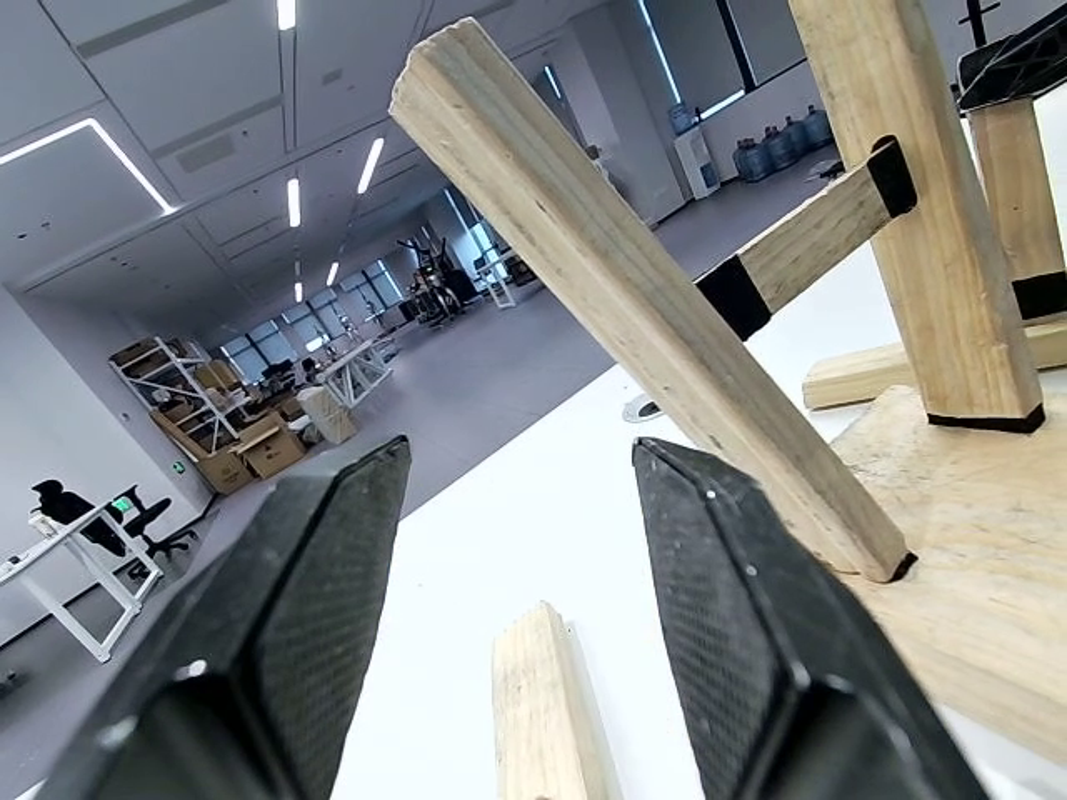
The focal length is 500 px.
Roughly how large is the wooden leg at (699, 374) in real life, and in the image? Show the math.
True size ≈ 20.7 cm
Edge pixels: (417, 49), (878, 580)
Size in the image = sqrt((878 - 417)^2 + (580 - 49)^2) = 703 px
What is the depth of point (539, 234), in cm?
14.2
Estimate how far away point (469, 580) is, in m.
0.346
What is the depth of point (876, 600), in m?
0.166
